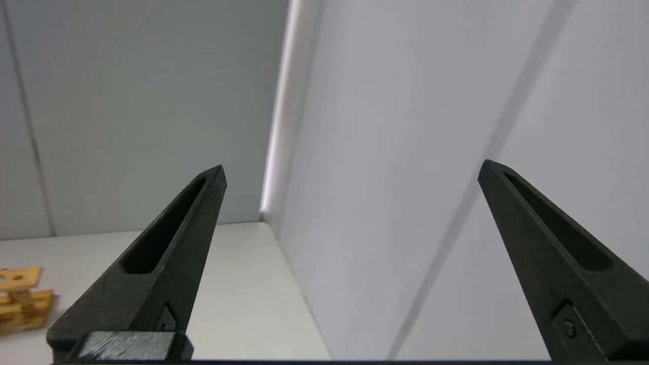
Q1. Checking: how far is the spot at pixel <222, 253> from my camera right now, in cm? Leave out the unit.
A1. 68.8

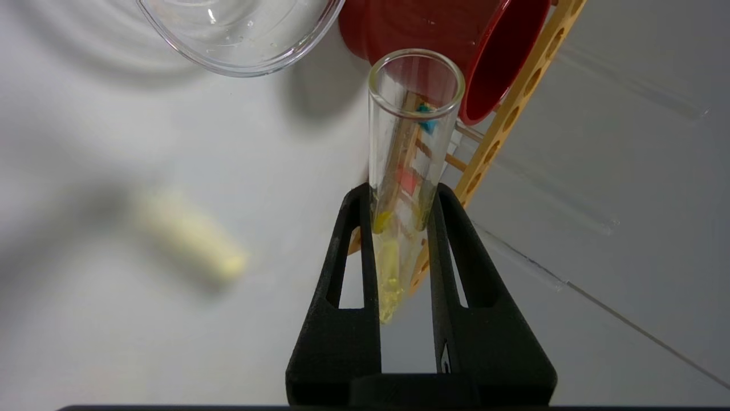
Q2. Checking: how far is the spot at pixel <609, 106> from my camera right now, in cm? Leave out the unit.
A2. 42.3

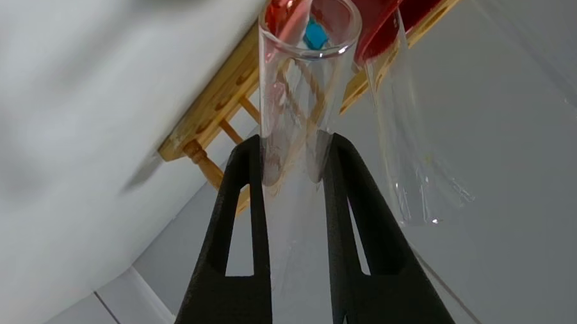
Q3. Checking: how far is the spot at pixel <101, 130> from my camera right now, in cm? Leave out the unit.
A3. 25.5

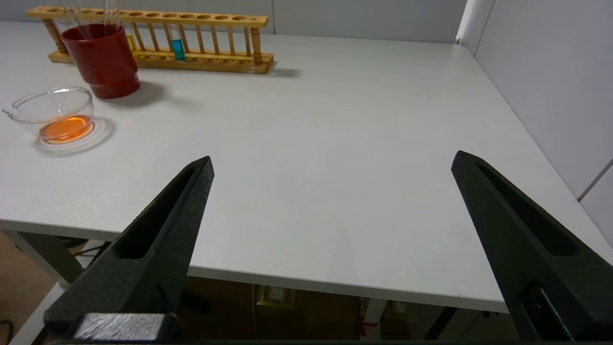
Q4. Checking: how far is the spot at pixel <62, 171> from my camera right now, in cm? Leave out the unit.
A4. 34.7

